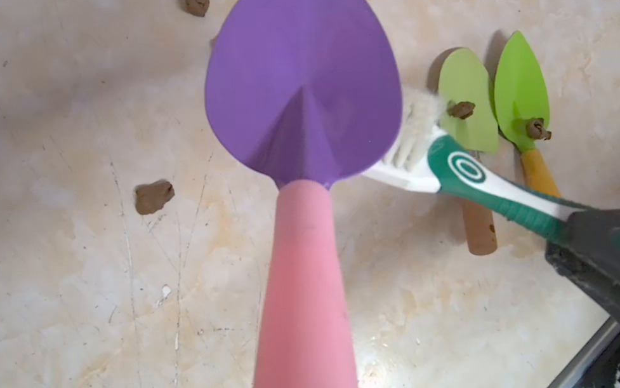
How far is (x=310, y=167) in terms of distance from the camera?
0.133 m

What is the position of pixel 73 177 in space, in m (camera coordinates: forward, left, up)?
(0.282, 0.157, 0.009)

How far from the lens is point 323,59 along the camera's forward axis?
0.505 ft

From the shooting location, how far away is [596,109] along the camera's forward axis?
48.7cm

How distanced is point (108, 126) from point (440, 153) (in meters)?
0.227

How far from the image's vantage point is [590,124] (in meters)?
0.479

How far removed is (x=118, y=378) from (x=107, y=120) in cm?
16.1

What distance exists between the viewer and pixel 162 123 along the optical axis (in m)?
0.311

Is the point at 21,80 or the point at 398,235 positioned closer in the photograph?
the point at 21,80

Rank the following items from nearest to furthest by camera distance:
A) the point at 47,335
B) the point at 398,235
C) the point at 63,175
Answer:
the point at 47,335, the point at 63,175, the point at 398,235

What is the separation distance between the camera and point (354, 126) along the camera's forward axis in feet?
0.489

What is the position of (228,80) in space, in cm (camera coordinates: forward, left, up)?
(14.4, 2.7, 3.5)

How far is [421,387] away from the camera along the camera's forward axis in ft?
1.116

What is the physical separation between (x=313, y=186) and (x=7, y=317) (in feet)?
0.769

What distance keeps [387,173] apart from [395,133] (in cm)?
3.3

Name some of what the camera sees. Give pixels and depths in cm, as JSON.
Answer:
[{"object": "brush", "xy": [466, 182], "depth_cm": 18.2}, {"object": "trowel", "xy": [304, 68], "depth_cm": 15.2}]

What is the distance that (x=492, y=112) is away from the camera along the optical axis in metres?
0.423
